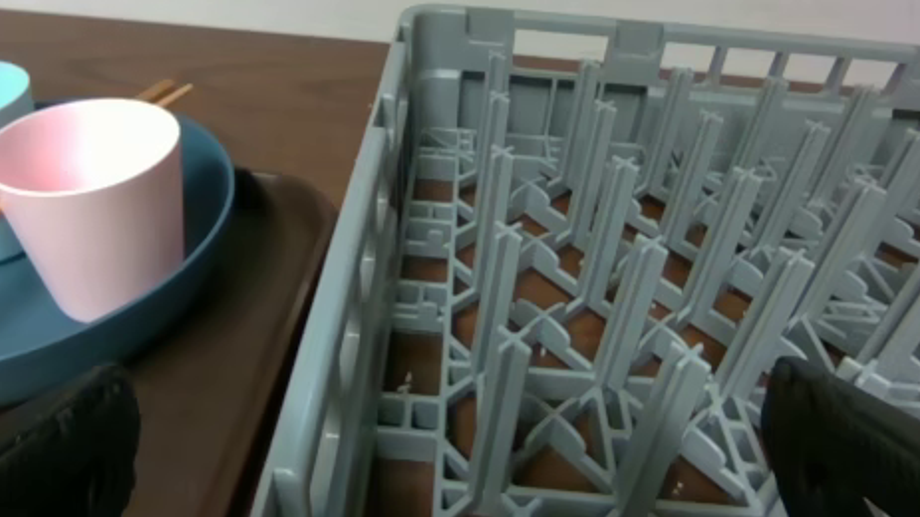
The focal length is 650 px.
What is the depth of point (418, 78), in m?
0.410
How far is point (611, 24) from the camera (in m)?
0.390
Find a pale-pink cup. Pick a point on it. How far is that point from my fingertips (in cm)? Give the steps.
Where the fingertips would meet: pixel (433, 416), depth ≈ 9.5 cm
Pale-pink cup: pixel (80, 164), depth ≈ 29.9 cm
Forward = object depth - fingertip depth = 29.9 - 9.5 = 20.4 cm
Right of the fingertips ≈ -16.5 cm
Down from the fingertips ≈ -4.2 cm
Total distance = √(forward² + right² + down²) = √(20.4² + (-16.5)² + (-4.2)²) = 26.6 cm
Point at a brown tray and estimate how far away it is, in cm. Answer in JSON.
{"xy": [209, 372], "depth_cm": 28.1}
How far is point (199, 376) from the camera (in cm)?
27.8
